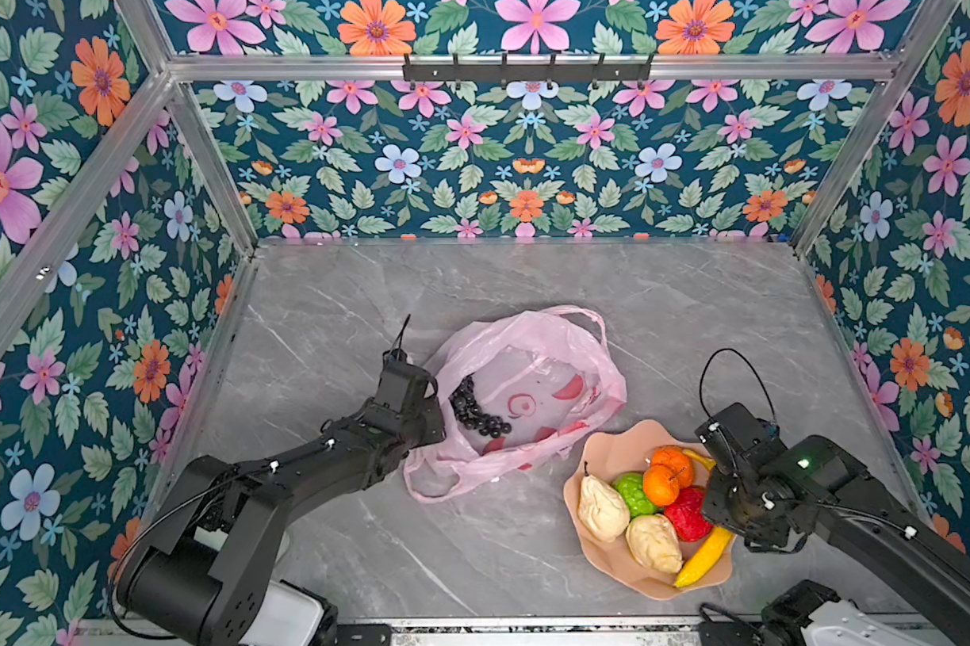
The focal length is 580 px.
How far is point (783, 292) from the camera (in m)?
1.156
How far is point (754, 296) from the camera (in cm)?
114.5
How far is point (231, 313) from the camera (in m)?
1.176
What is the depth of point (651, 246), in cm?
124.0
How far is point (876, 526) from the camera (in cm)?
50.3
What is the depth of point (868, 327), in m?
1.069
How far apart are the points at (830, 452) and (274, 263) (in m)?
1.040
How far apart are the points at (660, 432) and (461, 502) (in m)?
0.323
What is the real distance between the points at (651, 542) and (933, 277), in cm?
61.3
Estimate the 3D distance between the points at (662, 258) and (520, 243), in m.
0.300
